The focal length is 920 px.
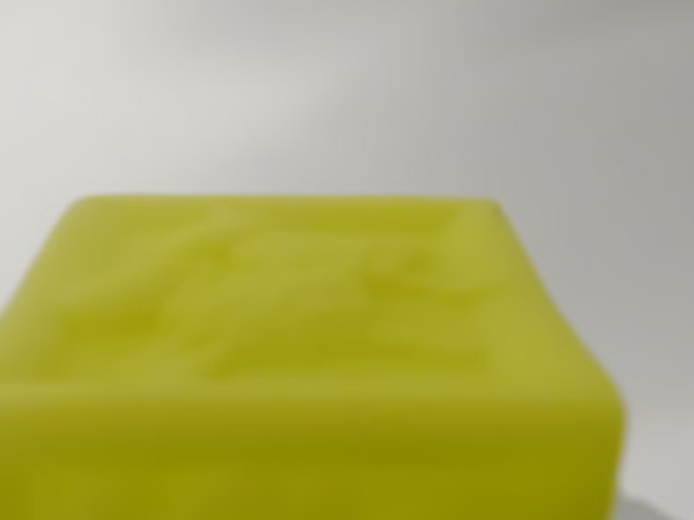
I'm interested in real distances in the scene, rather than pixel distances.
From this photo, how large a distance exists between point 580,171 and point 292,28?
115mm

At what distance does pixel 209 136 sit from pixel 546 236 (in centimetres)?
12.8

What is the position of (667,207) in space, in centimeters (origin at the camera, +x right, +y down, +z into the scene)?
(11.5, -1.9, 33.9)

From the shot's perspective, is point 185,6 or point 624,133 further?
point 624,133

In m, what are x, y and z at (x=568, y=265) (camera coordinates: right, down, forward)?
(0.081, 0.002, 0.346)

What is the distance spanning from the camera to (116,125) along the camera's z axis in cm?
31.7

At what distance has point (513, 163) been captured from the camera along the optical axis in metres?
0.33

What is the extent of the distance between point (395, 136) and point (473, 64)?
1.44 inches

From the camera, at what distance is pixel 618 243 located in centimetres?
34.4

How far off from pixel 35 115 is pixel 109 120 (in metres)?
0.03

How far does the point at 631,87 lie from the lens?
32.3cm

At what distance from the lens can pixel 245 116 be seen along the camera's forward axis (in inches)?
12.55

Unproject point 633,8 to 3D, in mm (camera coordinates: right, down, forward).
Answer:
(96, -85, 313)

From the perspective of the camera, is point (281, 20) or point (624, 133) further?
point (624, 133)

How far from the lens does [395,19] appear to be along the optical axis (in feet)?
1.02

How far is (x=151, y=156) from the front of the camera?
1.057 feet

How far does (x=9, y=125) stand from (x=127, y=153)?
4.2cm

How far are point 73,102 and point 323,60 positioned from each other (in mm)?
89

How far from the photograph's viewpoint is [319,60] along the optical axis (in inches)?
12.33

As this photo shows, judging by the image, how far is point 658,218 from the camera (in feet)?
1.12
